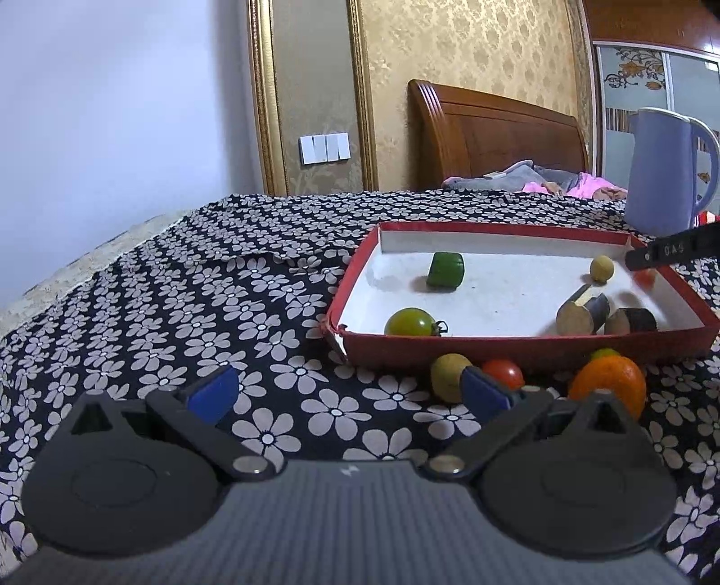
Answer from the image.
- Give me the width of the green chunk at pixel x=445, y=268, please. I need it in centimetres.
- approximately 3.0 centimetres
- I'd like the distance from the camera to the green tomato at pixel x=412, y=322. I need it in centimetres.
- approximately 20.1 centimetres
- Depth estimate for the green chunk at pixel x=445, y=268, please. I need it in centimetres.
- approximately 27.8 centimetres
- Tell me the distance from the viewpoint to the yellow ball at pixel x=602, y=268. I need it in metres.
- approximately 0.257 metres
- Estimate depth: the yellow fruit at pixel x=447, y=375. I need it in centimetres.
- approximately 17.1 centimetres
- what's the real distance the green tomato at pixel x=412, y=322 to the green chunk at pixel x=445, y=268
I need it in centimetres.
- approximately 9.6 centimetres
